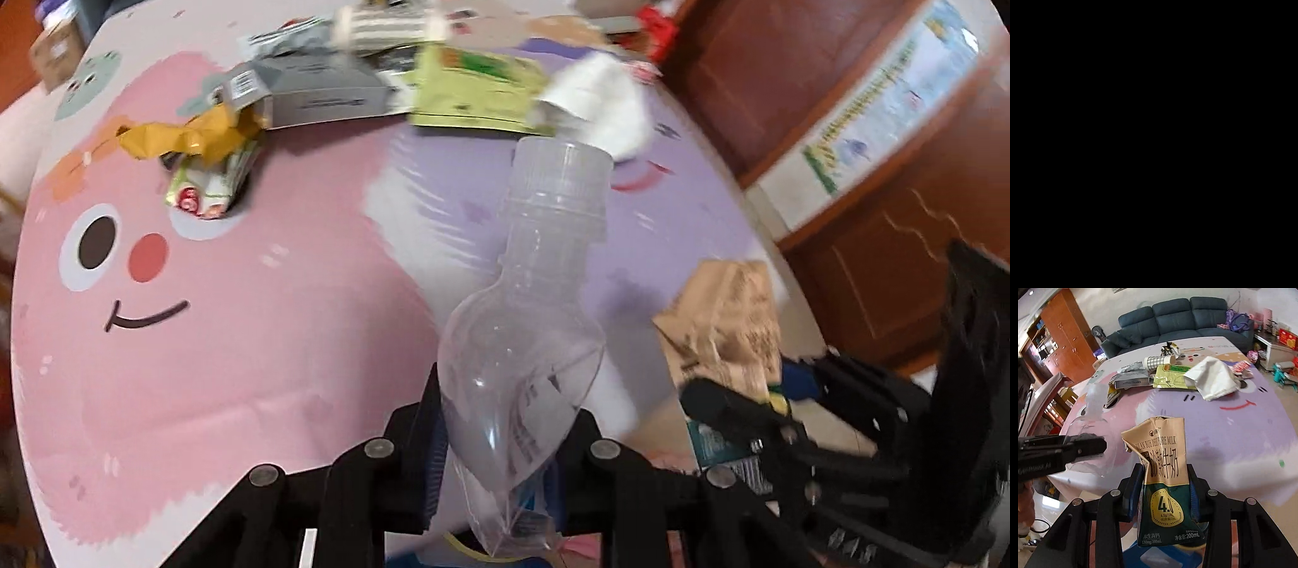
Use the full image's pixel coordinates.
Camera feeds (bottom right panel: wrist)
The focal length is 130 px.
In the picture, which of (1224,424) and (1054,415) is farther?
(1054,415)

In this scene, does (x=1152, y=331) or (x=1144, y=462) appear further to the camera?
(x=1152, y=331)

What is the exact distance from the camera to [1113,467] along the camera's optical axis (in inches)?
10.24

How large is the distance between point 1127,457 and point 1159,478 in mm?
179

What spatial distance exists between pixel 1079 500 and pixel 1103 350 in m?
2.389

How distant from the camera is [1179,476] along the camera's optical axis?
0.314 feet

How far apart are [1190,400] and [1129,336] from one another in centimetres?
224.7

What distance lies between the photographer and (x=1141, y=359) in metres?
0.564

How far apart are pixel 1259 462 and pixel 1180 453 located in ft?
0.583

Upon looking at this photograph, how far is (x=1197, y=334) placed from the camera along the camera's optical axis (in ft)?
5.350

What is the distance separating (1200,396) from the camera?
0.303m

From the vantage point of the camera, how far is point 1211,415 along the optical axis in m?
0.263

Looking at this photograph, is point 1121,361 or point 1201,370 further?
point 1121,361

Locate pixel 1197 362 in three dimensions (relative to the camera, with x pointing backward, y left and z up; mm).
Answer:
(-415, -135, 235)

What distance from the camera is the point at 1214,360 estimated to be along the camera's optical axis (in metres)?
0.247

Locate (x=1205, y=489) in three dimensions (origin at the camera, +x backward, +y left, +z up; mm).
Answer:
(-77, -32, -41)

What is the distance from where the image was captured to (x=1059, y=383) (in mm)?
1156
